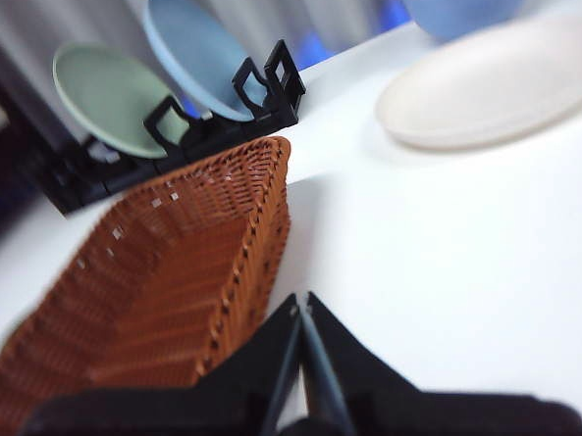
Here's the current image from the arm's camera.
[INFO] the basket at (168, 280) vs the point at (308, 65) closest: the basket at (168, 280)
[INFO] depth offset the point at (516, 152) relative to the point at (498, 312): 9 cm
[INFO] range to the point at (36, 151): 84 cm
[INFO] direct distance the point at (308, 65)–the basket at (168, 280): 50 cm
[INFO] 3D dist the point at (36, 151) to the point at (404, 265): 80 cm
